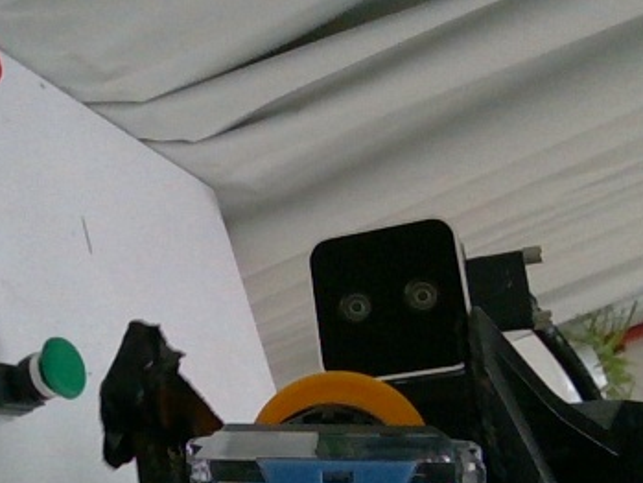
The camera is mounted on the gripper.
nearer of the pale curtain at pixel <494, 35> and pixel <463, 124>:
pale curtain at pixel <494, 35>
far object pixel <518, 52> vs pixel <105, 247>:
pixel <518, 52>
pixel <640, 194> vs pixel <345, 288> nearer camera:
pixel <345, 288>
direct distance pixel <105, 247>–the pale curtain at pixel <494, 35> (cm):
46
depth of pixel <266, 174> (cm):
100
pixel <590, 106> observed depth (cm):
101
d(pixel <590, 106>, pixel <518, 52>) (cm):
22
